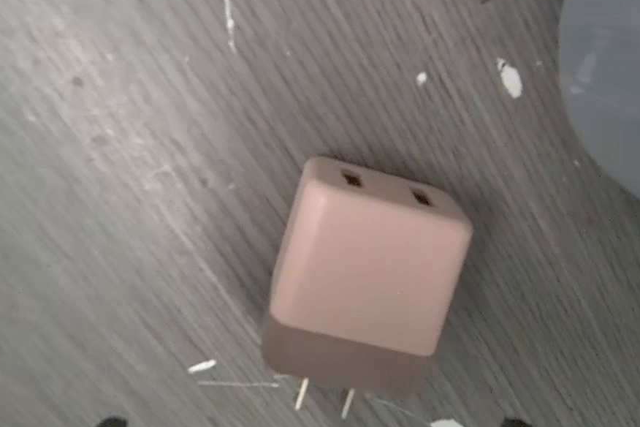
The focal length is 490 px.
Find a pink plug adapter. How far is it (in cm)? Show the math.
Pixel: (371, 270)
Opposite edges: (277, 257), (449, 307)
Apparent size = √((449 - 277)² + (307 - 257)²) = 179 px
Real size ≈ 4.1 cm
Distance from the camera = focal length × real size / apparent size = 490 × 4.1 / 179 = 11.2 cm
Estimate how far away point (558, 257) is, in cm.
14.0
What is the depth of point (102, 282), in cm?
13.6
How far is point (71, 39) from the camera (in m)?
0.12
